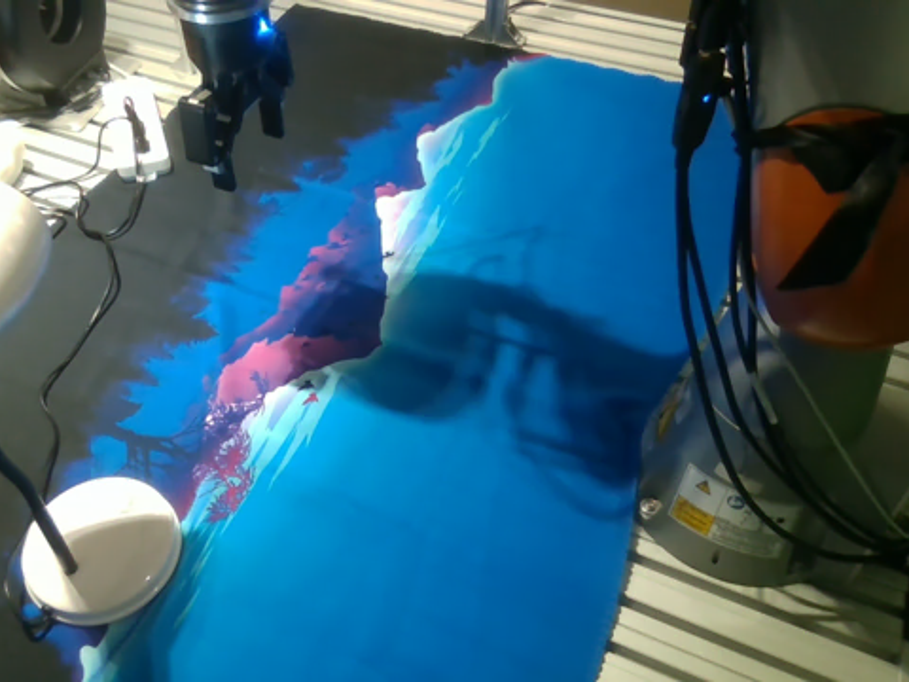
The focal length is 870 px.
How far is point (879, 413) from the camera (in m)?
0.643
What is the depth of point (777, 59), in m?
0.480
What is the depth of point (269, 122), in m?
0.846
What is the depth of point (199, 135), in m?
0.732
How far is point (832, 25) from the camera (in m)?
0.449
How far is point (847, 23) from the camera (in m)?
0.444
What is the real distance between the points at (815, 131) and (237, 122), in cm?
46.1
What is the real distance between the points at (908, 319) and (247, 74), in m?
0.535
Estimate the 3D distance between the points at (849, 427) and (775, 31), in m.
0.315
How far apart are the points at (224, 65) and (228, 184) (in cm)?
11.6
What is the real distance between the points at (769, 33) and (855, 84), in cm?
5.6
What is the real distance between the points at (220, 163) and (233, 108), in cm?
5.0
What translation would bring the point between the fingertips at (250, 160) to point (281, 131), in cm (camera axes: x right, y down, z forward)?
2.7, -3.1, 1.6
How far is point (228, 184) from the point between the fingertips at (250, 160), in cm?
5.0
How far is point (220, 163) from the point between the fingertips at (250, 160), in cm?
6.4
